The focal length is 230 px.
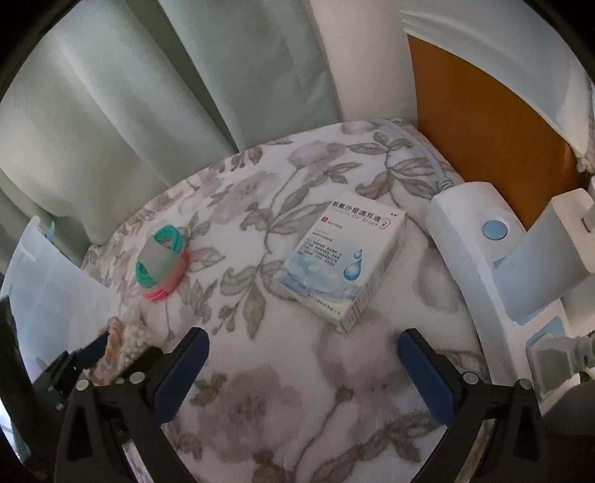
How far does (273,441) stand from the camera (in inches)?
3.89

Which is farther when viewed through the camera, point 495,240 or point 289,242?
point 289,242

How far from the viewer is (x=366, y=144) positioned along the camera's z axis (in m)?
0.19

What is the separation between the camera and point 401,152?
0.17m

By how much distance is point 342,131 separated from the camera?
21.5cm

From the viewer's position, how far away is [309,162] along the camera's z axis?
0.20 metres

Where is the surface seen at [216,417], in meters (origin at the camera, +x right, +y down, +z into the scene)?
(-0.054, 0.099, 0.116)

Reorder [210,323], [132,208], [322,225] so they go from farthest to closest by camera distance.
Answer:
[132,208] > [210,323] > [322,225]

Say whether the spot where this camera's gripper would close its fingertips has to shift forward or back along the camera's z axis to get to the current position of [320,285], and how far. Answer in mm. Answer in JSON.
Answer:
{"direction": "back", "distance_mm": 18}

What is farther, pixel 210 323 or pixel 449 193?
pixel 210 323

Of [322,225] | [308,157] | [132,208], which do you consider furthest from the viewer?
[132,208]

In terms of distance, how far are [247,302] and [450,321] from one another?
0.13 m

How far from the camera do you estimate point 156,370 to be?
69 mm

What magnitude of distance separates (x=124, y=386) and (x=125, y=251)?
30.3 centimetres

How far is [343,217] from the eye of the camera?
0.414 ft

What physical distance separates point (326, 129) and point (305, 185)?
0.10 meters

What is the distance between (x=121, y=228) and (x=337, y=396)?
412mm

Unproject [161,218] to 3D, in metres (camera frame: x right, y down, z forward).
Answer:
(-0.187, -0.060, 0.266)

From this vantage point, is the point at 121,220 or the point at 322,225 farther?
the point at 121,220

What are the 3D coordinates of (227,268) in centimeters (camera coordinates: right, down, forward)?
(-5.6, 0.4, 17.3)

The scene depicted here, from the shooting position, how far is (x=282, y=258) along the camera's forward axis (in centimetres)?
15.9

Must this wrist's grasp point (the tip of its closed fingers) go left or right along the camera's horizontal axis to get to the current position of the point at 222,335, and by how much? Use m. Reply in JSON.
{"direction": "left", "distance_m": 0.054}

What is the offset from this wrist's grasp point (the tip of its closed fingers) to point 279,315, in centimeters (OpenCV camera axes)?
(-1.4, -0.4, 0.9)

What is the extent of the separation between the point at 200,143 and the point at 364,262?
0.746ft

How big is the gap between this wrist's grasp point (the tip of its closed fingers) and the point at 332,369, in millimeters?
31

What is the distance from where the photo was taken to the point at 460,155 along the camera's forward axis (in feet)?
0.43

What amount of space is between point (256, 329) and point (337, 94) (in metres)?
0.25
